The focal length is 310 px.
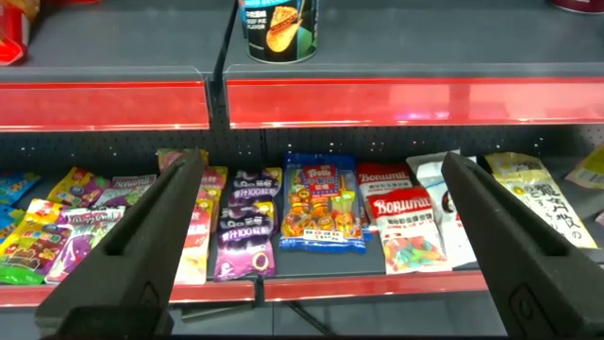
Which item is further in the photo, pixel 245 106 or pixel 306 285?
pixel 306 285

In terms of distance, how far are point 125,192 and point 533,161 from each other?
0.969 meters

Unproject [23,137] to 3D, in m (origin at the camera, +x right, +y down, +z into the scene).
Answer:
(-0.638, -0.086, 0.694)

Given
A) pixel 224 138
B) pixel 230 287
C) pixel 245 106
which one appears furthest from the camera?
pixel 224 138

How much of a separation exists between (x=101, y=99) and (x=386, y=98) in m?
0.266

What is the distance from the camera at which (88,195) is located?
2.190ft

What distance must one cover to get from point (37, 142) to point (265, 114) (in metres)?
0.716

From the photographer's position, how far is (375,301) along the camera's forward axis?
709 mm

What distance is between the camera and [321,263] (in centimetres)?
56.8

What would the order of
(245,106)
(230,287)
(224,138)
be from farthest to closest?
(224,138) > (230,287) > (245,106)

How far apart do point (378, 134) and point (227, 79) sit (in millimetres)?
520

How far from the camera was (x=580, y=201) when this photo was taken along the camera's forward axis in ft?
2.271

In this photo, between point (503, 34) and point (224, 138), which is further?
point (224, 138)

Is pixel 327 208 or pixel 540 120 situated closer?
pixel 540 120

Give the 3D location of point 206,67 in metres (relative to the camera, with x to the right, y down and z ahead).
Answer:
(-0.087, -0.098, 0.279)

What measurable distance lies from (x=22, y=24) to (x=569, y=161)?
108.5 centimetres

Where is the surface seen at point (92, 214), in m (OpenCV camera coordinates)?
(-0.413, 0.079, 0.602)

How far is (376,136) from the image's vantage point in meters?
0.726

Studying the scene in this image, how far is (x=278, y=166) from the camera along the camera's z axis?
736 mm

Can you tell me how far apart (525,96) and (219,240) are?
51.8 centimetres

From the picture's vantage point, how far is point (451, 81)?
0.282m

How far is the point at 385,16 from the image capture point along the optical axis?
35.4 centimetres

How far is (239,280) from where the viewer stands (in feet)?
1.764
